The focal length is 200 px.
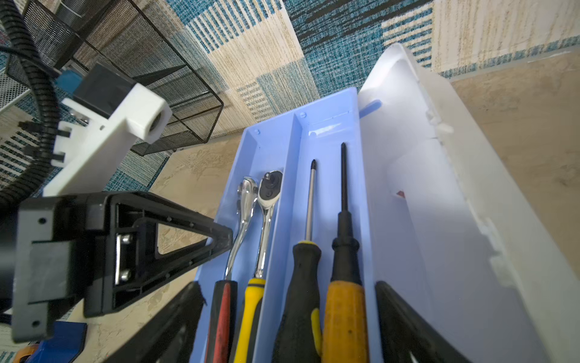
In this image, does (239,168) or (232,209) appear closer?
(232,209)

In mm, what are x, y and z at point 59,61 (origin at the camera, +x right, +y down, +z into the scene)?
(-434, -209, 389)

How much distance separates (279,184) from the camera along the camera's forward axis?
17.4cm

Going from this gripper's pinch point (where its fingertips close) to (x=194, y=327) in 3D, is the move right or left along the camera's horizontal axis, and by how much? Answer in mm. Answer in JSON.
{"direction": "left", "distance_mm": 39}

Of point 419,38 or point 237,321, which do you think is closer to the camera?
point 237,321

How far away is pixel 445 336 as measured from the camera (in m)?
0.100

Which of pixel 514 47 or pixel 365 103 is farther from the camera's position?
pixel 514 47

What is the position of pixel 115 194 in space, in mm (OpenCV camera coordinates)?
(-103, 9, 123)

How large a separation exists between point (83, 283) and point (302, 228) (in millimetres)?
131

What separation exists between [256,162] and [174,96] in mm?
502

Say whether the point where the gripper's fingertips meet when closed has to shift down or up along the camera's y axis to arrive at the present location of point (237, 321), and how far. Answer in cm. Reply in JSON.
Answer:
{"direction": "down", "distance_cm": 3.4}

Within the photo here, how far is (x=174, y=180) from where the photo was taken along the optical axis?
0.632 m

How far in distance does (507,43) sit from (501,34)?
0.018m

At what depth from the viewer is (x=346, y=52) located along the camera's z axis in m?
0.383

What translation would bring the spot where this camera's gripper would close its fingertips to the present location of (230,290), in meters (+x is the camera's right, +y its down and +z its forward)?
(-0.036, 0.018, 0.040)

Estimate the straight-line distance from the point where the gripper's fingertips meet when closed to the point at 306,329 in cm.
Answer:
2.0

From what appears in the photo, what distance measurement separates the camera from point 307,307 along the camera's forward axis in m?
0.105

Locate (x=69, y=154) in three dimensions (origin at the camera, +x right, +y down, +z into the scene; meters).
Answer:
(-0.142, -0.015, 0.133)

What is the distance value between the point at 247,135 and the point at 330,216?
12.9 cm

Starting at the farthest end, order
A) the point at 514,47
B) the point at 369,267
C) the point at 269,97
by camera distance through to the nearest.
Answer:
the point at 269,97, the point at 514,47, the point at 369,267

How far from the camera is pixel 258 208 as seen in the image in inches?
7.16

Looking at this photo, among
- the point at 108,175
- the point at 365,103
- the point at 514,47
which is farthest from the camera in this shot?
the point at 514,47

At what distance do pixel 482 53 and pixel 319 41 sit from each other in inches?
10.38

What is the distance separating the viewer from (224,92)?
537 mm

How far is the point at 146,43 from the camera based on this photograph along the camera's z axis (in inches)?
18.95

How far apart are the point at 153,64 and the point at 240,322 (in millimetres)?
620

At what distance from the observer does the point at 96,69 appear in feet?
0.438
